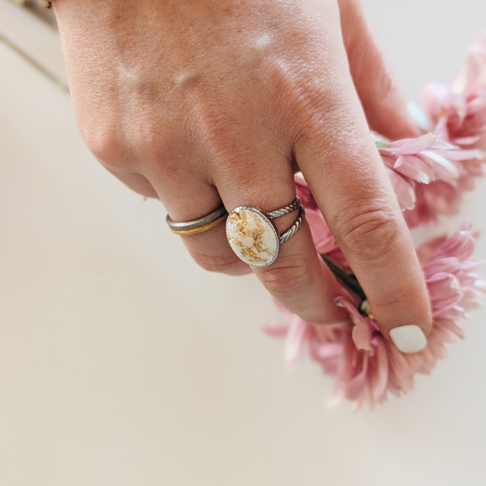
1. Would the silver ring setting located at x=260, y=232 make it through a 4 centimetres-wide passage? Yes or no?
Yes
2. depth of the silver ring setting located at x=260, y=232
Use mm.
188 millimetres
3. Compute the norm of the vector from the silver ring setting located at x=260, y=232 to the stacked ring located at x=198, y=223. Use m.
0.023 metres
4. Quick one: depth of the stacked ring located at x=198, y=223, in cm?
20.2 centimetres
